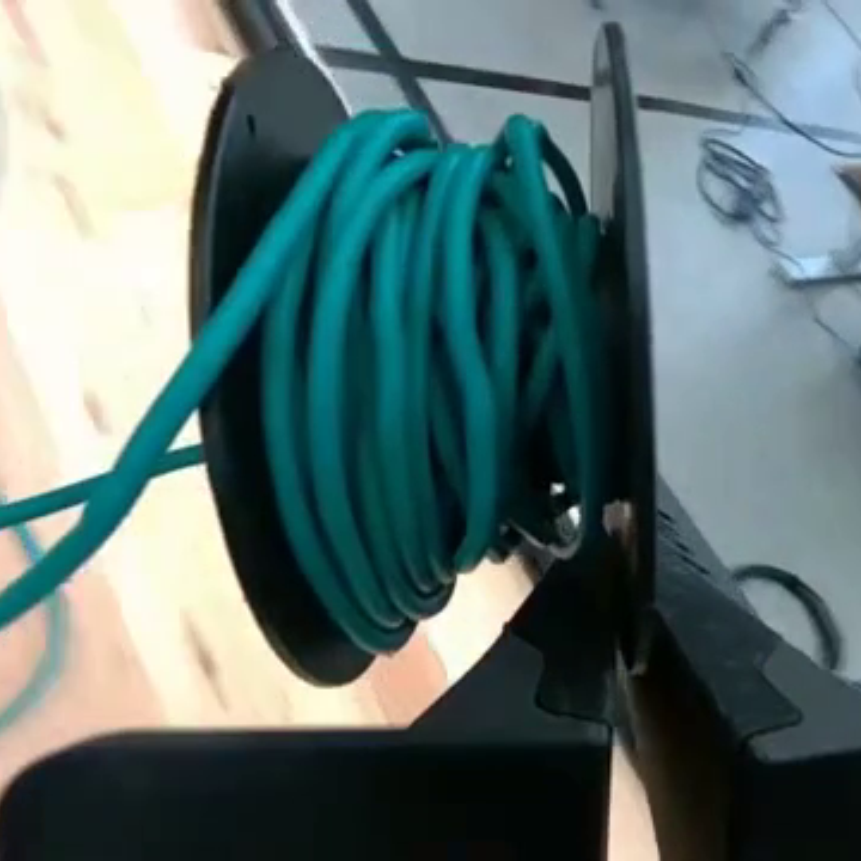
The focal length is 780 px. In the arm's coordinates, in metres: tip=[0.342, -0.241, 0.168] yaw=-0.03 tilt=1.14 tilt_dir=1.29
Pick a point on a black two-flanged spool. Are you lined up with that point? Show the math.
Black two-flanged spool: pixel (237, 431)
Going straight down, the gripper lands at: (296, 841)
Error right in the picture ≈ -0.054 m
Error up in the picture ≈ -0.003 m
Picture right, in the arm's axes = (cos(yaw), sin(yaw)) = (cos(-0.03), sin(-0.03)) = (1.000, -0.030)
Picture up, in the arm's axes = (-sin(yaw), cos(yaw)) = (0.030, 1.000)
Move = error right × picture right + error up × picture up = -0.054 × (1.000, -0.030) + (-0.003) × (0.030, 1.000) = (-0.054, -0.001) m
New position = tip + move = (0.342, -0.241) + (-0.054, -0.001) = (0.288, -0.242) m
Length of the move = √((-0.054)² + (-0.001)²) = 0.054 m
Lined up (within 0.02 m)? 0.054 ≥ 0.02, so no
